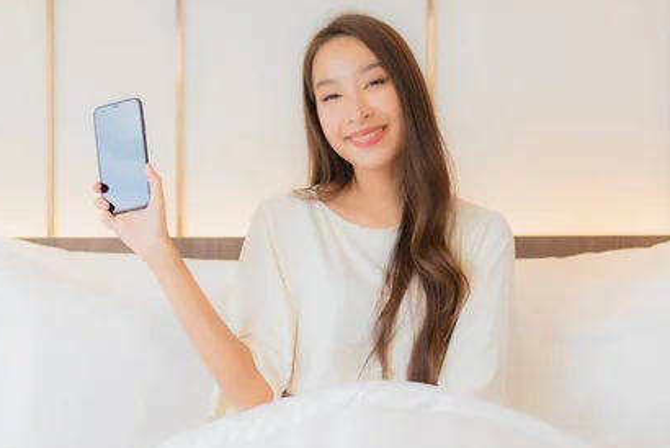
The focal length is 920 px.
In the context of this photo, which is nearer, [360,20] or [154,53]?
[360,20]

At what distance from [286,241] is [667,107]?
906 mm

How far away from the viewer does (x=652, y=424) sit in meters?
1.51

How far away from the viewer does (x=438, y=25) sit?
6.41 ft

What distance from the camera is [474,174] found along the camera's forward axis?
1.95 m

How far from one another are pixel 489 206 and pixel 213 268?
0.62m

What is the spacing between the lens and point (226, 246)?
182 cm

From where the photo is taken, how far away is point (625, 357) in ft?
5.13

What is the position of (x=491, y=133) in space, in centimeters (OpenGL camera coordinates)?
(33, 19, -195)

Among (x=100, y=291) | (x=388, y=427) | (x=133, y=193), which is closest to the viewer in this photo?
(x=388, y=427)

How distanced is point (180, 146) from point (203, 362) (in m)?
0.60

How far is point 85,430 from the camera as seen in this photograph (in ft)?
4.72

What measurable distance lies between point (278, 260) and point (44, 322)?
16.0 inches

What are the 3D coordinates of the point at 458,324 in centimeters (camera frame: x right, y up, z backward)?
(20, -16, -149)

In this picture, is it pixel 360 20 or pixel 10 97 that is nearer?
pixel 360 20

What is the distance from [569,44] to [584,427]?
33.0 inches

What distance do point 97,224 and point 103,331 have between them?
0.43 metres

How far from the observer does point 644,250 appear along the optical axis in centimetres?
178

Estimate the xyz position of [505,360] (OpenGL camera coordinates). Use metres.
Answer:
(0.27, -0.22, -1.47)

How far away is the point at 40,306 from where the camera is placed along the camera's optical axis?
1.52 m

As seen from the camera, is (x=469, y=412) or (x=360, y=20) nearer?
(x=469, y=412)

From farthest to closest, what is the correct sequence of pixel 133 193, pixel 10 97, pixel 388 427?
1. pixel 10 97
2. pixel 133 193
3. pixel 388 427

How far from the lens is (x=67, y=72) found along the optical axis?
1890mm
